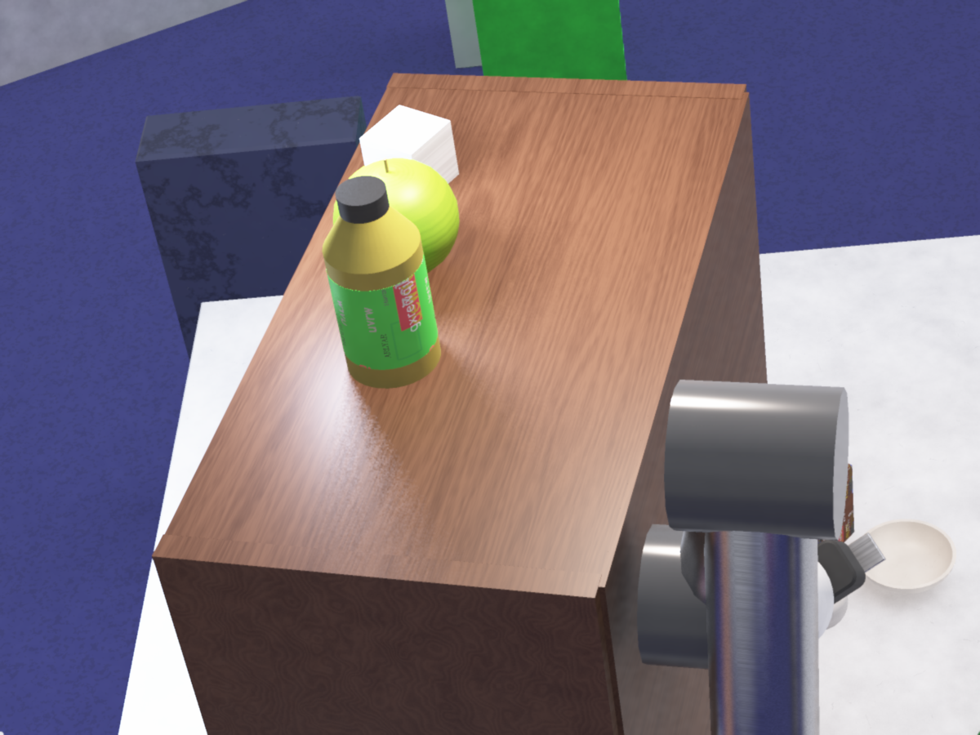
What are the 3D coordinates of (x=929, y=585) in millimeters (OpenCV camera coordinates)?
(358, 177, 1856)

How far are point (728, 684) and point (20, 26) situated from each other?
3407mm

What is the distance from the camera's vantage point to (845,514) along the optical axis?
1.918 metres

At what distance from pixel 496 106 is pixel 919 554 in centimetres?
57.8

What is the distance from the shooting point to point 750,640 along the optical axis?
1206mm

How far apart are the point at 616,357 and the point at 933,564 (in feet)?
2.032

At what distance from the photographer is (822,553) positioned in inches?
55.20

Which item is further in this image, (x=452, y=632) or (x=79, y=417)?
(x=79, y=417)

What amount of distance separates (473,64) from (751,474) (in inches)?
124.61

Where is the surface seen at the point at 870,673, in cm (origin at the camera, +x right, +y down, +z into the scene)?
(30.4, 24.4, 182.1)

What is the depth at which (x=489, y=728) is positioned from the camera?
132.0 centimetres

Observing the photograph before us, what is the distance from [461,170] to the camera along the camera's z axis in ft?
5.087

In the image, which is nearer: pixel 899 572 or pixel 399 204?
pixel 399 204

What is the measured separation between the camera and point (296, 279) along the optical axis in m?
1.479

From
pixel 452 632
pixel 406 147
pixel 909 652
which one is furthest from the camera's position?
pixel 909 652

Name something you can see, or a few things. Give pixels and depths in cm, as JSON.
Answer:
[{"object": "bottle", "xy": [380, 288], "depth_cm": 133.4}]

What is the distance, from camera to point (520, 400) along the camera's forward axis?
1.359m

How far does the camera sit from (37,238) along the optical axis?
4.009m
